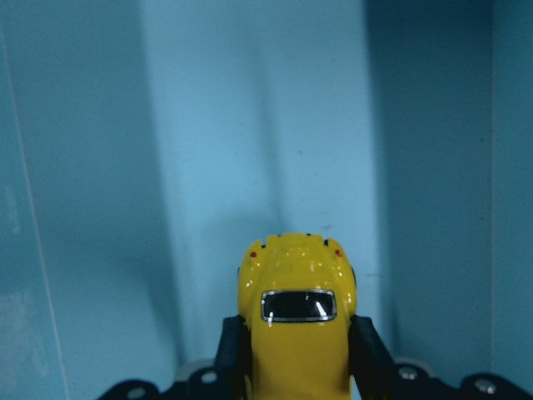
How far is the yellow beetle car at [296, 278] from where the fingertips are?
3.5cm.
